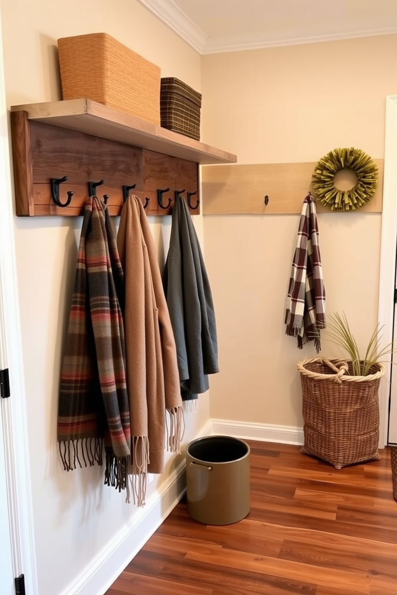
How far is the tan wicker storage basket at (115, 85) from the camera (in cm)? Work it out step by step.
Endpoints: (58, 57), (160, 85)
Actual size ≈ 31.9 cm
Apparent size = √((160 - 58)² + (85 - 57)²) = 106 px
Focal length ≈ 550 px
Distance = focal length · actual size / apparent size = 550 · 31.9 / 106 = 165.5 cm
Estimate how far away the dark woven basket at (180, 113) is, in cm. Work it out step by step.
Endpoints: (162, 78), (199, 140)
Actual size ≈ 30.0 cm
Apparent size = √((199 - 162)² + (140 - 78)²) = 72 px
Distance = focal length · actual size / apparent size = 550 · 30.0 / 72 = 229.2 cm
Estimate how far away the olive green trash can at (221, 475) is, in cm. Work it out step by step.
Endpoints: (217, 435), (217, 526)
Actual size ≈ 40.4 cm
Apparent size = 526 - 435 = 91 px
Distance = focal length · actual size / apparent size = 550 · 40.4 / 91 = 244.2 cm
